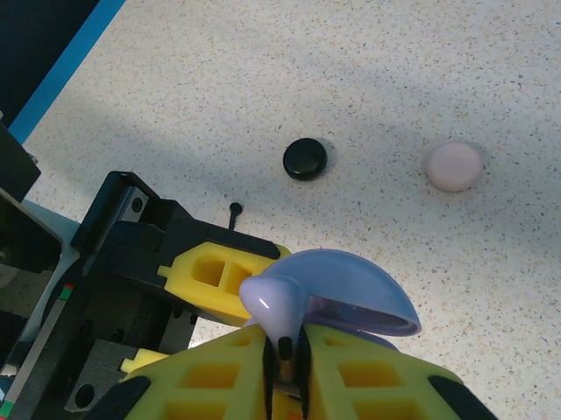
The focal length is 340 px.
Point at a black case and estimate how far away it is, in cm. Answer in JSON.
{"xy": [306, 159], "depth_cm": 36.9}
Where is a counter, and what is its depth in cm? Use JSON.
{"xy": [394, 71], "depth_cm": 39.0}
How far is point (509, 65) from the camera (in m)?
0.35
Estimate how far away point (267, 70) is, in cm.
44.4
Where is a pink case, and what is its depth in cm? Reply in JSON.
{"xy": [455, 167], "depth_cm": 32.1}
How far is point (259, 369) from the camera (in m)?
0.07
